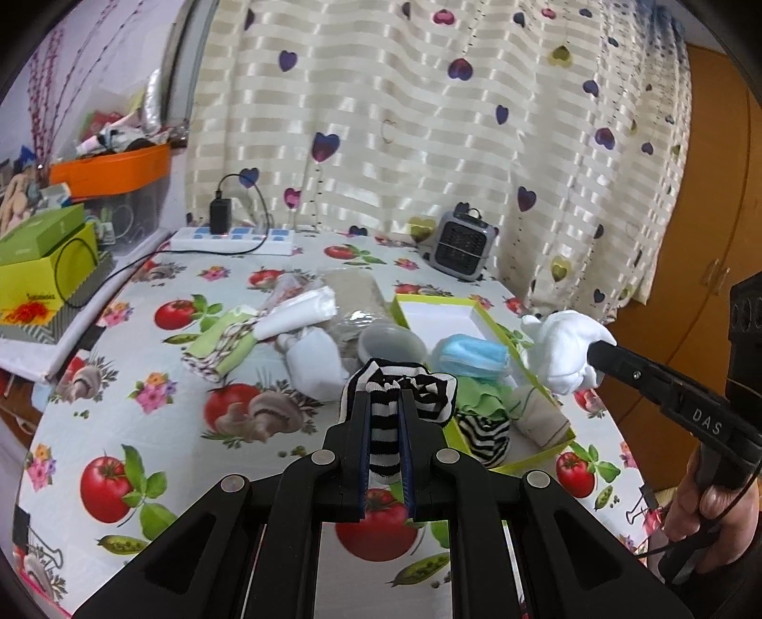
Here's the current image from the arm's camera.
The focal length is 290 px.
Q1. Does a 0.2 meters opening suffice to grasp the small heater across its width?
A. No B. Yes
A1. B. Yes

Q2. Please determine how far apart the power strip at pixel <242, 239> and the small heater at pixel <461, 241> are.
A. 0.263 meters B. 0.440 meters C. 0.094 meters D. 0.157 meters
A2. B. 0.440 meters

